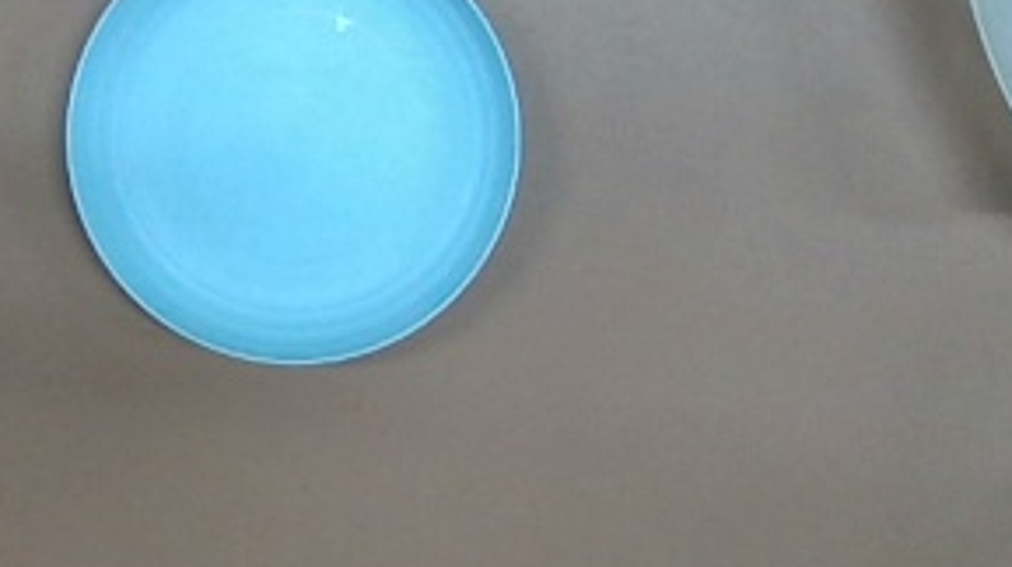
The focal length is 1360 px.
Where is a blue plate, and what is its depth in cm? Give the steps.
Position in the image: (292, 96)
Edges: (68, 138), (520, 138)
Span in the image = 520 - 68 = 452 px
Physical span ≈ 20.3 cm
Depth = focal length × physical span / span in the image = 1360 × 20.3 / 452 = 61.1 cm
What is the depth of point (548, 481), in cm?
64.1
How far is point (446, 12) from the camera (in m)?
0.608
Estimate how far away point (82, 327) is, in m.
0.628
